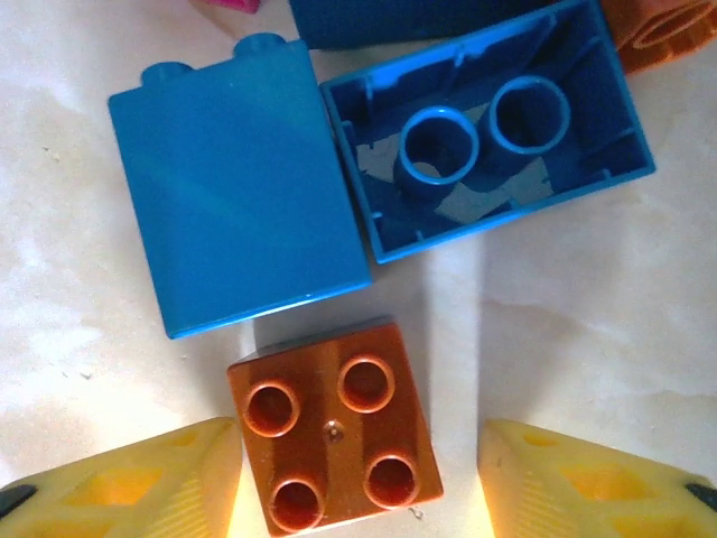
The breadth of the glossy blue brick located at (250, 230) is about 3.1 cm.
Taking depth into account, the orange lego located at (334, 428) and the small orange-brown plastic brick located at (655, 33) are 9.2 cm apart.
